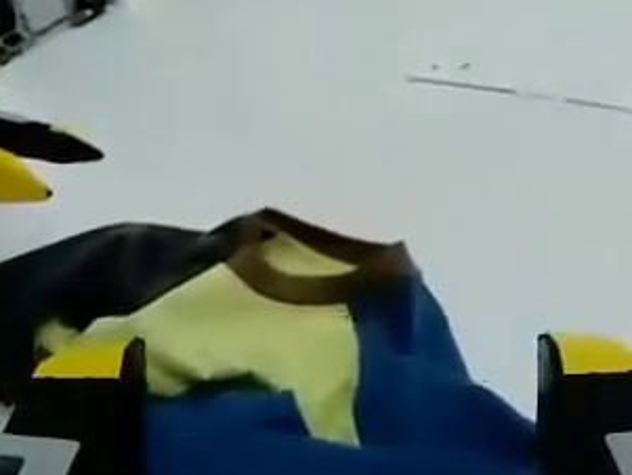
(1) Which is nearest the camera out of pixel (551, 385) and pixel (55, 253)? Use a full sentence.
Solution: Between pixel (551, 385) and pixel (55, 253), the one that comes first in depth is pixel (551, 385).
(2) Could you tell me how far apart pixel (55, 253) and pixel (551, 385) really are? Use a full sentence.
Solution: Pixel (551, 385) lies at a distance from pixel (55, 253) of about 30.6 cm.
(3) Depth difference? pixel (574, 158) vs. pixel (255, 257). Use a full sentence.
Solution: The difference in camera distance, pixel (574, 158) minus pixel (255, 257), is 4.3 cm.
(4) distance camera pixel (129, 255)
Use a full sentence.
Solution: The distance between the camera and pixel (129, 255) comes out to 28.0 cm.
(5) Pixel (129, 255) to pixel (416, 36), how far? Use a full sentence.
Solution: Between pixel (129, 255) and pixel (416, 36), the distance is 44.7 cm.
